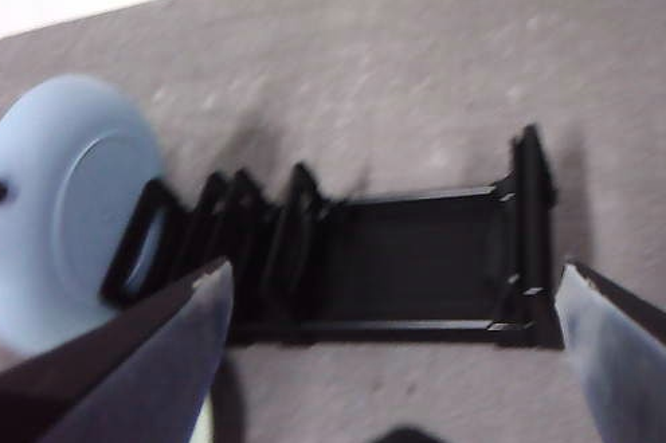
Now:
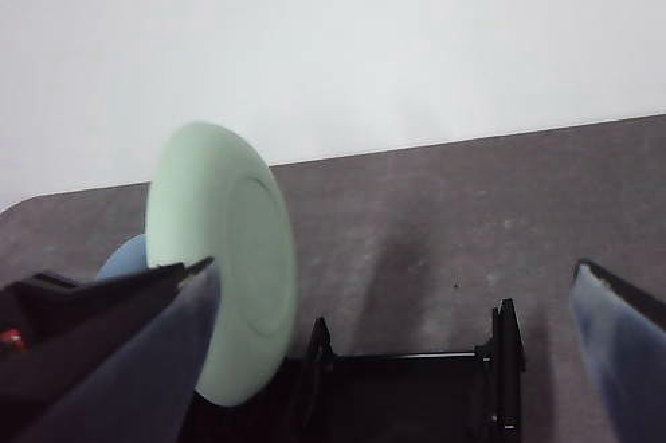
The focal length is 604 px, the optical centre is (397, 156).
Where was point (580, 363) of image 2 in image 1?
[625, 191]
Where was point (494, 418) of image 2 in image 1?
[515, 278]
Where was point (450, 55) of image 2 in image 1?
out of view
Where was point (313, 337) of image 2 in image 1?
[294, 185]
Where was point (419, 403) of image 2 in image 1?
[428, 250]
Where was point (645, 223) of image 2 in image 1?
out of view
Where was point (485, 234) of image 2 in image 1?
[505, 39]
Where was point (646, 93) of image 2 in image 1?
out of view
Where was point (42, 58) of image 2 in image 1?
out of view
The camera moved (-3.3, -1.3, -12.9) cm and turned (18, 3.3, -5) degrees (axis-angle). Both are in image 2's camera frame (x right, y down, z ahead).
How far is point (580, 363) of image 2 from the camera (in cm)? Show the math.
In image 1: (625, 191)
Lens distortion: small
With the camera's turn undone = (625, 191) rotated by (-18, -3.3, 5) degrees = (589, 409)
Disparity in y = 409 - 363 = 46 px
Pixels from centre = 409 - 156 = 253 px
Depth = (focal length · move down - pixels from centre · move ahead) / disparity = (604 · (-1.3) - 253 · (-12.9)) / 46 = (-785.2 - (-3263.7)) / 46 = 2478.5 / 46 = 53.9 cm
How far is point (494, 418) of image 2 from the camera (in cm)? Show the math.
In image 1: (515, 278)
Lens distortion: small
With the camera's turn undone = (515, 278) rotated by (-18, -3.3, 5) degrees = (470, 504)
Disparity in y = 504 - 418 = 86 px
Pixels from centre = 504 - 156 = 348 px
Depth = (focal length · move down - pixels from centre · move ahead) / disparity = (604 · (-1.3) - 348 · (-12.9)) / 86 = (-785.2 - (-4489.2)) / 86 = 3704 / 86 = 43.1 cm
